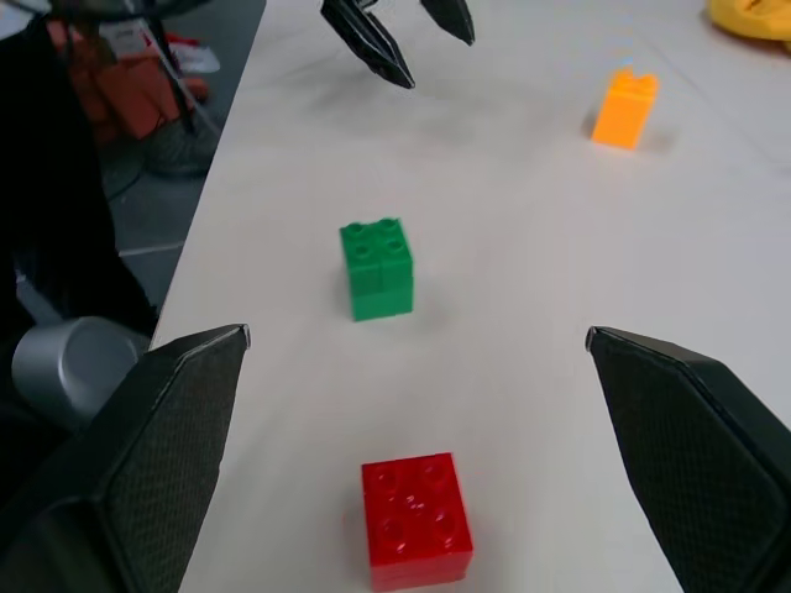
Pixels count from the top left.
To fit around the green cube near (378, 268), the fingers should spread 30 mm.
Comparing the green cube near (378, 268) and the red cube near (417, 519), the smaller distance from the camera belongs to the red cube.
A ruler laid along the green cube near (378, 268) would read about 47 mm.
